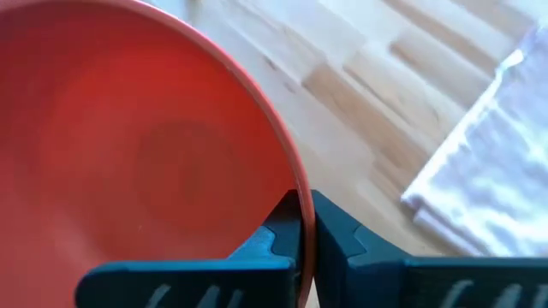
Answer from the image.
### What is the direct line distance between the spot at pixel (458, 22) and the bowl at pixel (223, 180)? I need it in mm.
Around 316 mm.

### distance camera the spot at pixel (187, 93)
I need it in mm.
Around 119 mm.

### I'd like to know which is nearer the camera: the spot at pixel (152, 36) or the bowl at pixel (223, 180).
The spot at pixel (152, 36).

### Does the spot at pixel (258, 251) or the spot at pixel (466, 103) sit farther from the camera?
The spot at pixel (466, 103).

